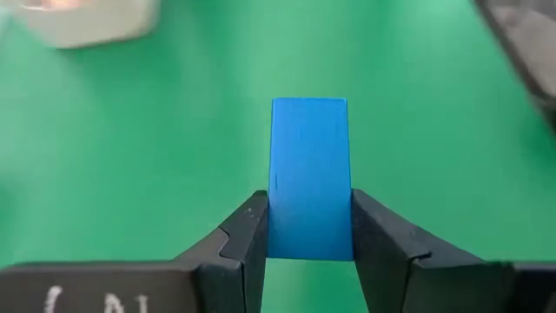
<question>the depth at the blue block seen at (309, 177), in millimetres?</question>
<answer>100mm.</answer>
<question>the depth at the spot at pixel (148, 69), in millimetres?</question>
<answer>276mm.</answer>
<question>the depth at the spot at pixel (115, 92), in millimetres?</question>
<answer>268mm.</answer>
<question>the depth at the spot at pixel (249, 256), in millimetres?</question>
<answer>68mm.</answer>
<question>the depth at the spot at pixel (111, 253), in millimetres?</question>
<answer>201mm.</answer>
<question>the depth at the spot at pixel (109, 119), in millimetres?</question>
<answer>255mm.</answer>
